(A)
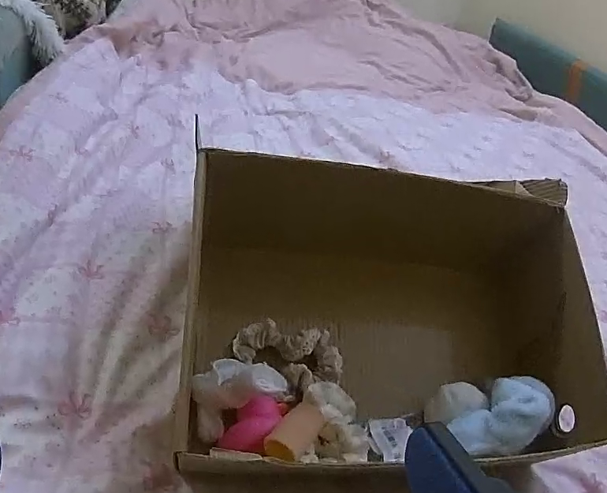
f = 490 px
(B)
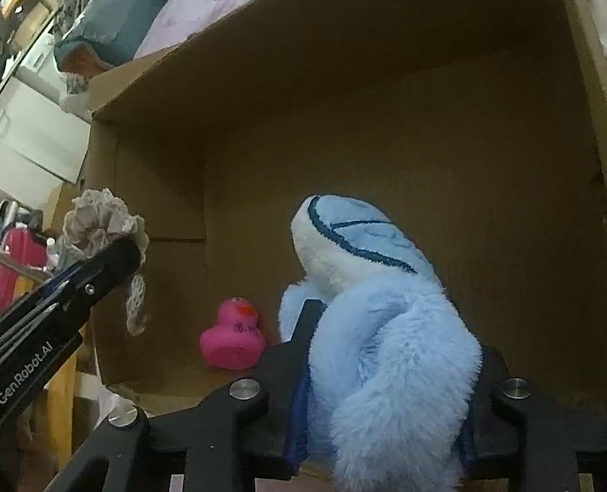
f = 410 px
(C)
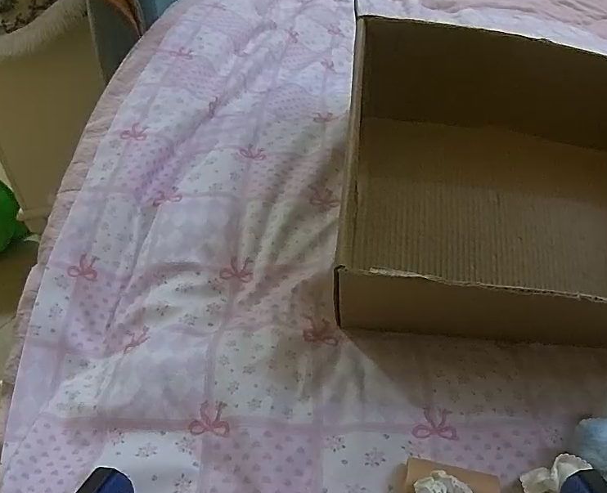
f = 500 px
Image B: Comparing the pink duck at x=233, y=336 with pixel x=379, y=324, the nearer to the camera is pixel x=379, y=324.
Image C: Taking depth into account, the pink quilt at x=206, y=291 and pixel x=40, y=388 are 135 millimeters apart.
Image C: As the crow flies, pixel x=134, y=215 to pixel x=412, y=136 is 228 millimeters.
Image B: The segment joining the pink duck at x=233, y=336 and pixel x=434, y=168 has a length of 158 millimeters.
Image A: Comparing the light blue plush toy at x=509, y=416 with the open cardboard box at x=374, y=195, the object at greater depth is the open cardboard box.
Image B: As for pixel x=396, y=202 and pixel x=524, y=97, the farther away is pixel x=396, y=202.
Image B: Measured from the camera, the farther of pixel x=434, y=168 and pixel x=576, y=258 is pixel x=434, y=168.
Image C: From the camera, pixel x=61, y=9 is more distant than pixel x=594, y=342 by 360 millimeters.
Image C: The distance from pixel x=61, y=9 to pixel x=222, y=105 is 399 millimeters.
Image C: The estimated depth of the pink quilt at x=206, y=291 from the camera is 345 millimeters.
